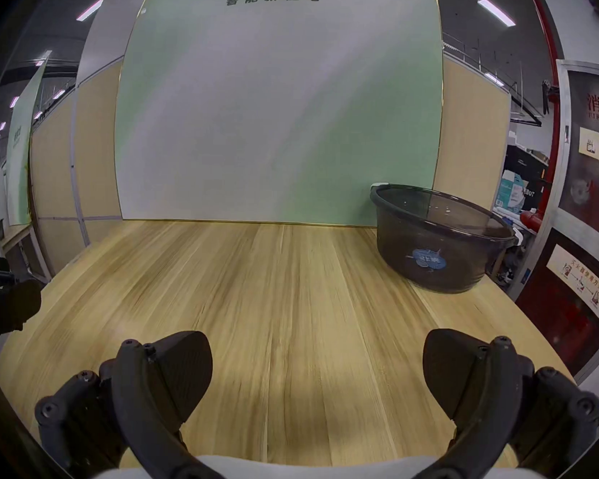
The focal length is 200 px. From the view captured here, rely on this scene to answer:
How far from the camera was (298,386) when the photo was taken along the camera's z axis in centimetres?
20.4

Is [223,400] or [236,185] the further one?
[236,185]

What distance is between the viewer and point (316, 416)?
168 millimetres

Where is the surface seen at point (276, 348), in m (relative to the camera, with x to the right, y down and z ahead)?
(-0.034, 0.148, 0.253)

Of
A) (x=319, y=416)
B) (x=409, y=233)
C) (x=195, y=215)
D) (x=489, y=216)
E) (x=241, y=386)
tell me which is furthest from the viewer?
(x=195, y=215)

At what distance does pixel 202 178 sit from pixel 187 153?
9.7 cm

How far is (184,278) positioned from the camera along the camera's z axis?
0.374 metres

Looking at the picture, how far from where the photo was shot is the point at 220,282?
372 mm

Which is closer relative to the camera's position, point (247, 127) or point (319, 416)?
point (319, 416)

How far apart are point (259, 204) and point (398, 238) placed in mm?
409

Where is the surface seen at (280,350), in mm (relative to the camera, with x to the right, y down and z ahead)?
(-27, 150, 251)

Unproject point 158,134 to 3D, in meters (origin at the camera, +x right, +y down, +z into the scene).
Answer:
(-0.466, -0.333, 0.508)

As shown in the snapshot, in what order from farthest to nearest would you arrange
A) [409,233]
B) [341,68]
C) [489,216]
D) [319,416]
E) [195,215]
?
[195,215]
[341,68]
[489,216]
[409,233]
[319,416]

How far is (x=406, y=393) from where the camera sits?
18.1 centimetres

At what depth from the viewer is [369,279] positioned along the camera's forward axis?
1.296 ft

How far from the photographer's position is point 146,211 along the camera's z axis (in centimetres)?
61.4

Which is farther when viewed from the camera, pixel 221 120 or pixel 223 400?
pixel 221 120

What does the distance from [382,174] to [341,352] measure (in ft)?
1.655

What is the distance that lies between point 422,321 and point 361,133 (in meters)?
0.497

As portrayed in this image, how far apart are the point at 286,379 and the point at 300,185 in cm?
49.4

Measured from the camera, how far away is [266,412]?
0.563 ft

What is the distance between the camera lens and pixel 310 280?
15.42 inches

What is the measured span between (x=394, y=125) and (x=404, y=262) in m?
0.404
